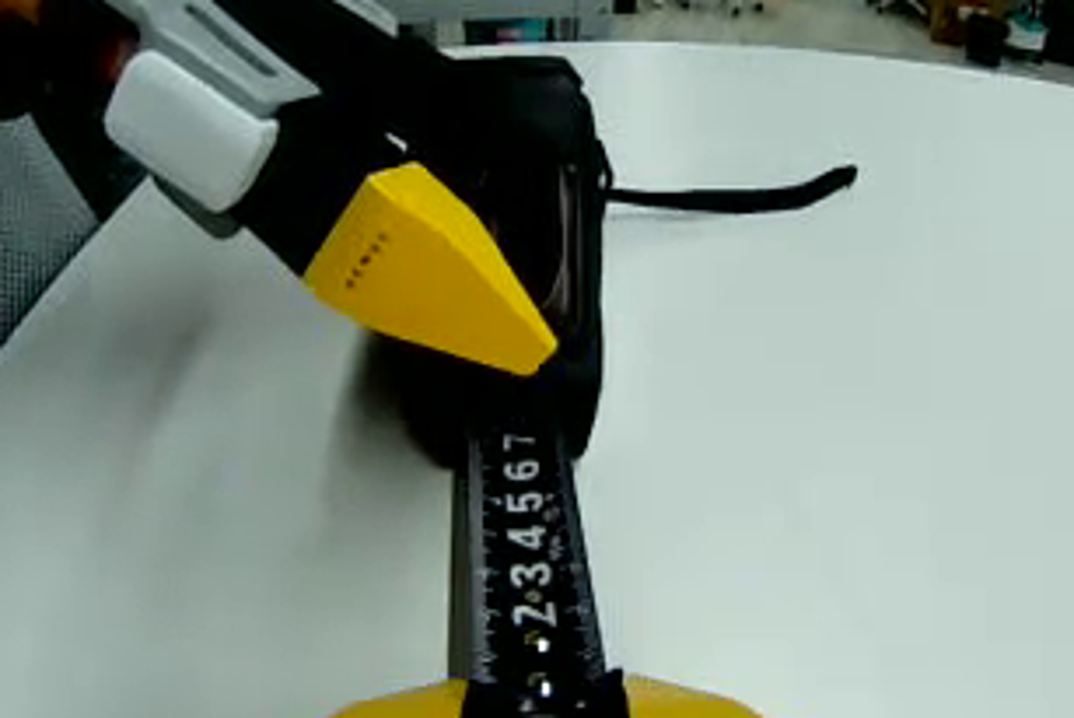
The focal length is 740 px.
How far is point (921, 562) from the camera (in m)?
0.151
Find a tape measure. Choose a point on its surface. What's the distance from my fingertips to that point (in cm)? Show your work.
Where the fingertips would meet: pixel (572, 672), depth ≈ 12.5 cm
Tape measure: pixel (526, 614), depth ≈ 12.6 cm
Forward = object depth - fingertip depth = 12.6 - 12.5 = 0.1 cm
Right of the fingertips ≈ -0.8 cm
Down from the fingertips ≈ -1.1 cm
Total distance = sqrt(forward^2 + right^2 + down^2) = sqrt(0.1^2 + (-0.8)^2 + (-1.1)^2) = 1.4 cm
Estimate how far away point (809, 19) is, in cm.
391.3
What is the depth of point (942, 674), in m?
0.127
